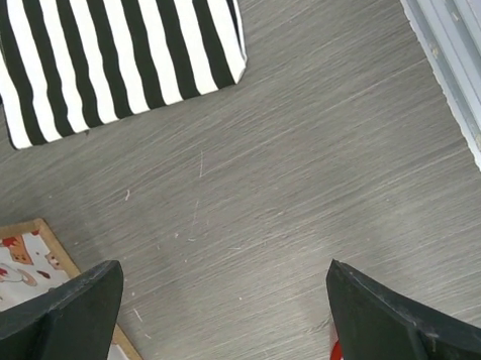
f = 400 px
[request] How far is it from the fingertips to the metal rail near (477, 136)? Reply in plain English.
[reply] The distance separating the metal rail near (477, 136) from the fingertips is 12.7 inches.
